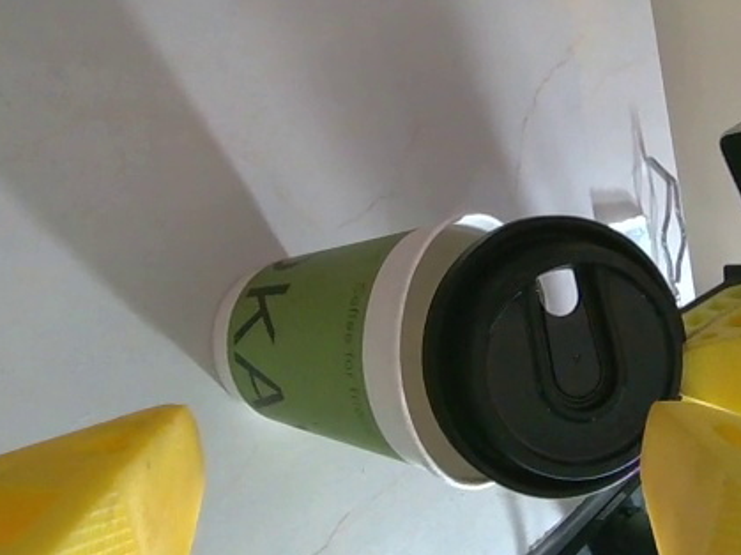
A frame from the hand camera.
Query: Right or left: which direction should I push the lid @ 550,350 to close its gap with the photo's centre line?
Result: Left
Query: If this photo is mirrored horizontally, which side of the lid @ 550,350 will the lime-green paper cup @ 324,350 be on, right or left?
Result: Right
